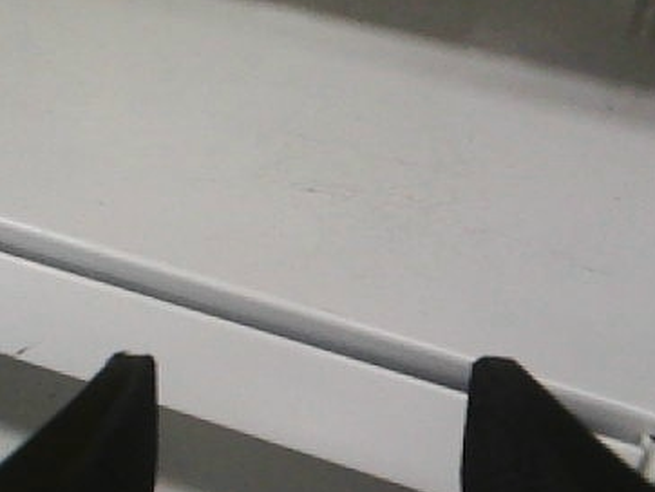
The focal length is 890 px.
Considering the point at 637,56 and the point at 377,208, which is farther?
the point at 637,56

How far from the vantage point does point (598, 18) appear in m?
0.390

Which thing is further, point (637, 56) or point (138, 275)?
point (637, 56)

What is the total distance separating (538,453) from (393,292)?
13.9cm

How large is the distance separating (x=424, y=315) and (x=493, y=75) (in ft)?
0.460

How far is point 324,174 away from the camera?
27.0cm

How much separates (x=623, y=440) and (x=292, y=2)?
8.95 inches

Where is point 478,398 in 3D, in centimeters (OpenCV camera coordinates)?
(2.0, 2.0, 11.8)

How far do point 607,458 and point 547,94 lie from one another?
0.254m

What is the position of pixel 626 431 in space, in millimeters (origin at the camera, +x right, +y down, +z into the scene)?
(69, 43, 212)

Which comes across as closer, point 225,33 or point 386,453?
point 386,453

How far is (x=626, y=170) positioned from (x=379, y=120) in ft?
0.271

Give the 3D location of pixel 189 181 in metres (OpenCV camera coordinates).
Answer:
(-0.040, -0.019, 0.259)

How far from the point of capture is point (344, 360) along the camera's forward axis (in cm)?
21.7

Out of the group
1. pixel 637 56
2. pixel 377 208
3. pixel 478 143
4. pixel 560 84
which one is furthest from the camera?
pixel 637 56

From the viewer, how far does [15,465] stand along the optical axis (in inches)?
3.44

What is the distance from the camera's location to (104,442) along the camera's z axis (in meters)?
0.094

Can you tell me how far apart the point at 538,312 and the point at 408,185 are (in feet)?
0.195

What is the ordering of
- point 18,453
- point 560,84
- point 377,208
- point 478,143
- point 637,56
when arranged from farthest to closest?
point 637,56 > point 560,84 > point 478,143 > point 377,208 > point 18,453

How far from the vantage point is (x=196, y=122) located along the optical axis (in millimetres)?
285

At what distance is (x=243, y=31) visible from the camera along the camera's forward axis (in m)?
0.340

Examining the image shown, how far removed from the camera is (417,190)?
270mm

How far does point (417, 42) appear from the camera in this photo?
1.144 feet
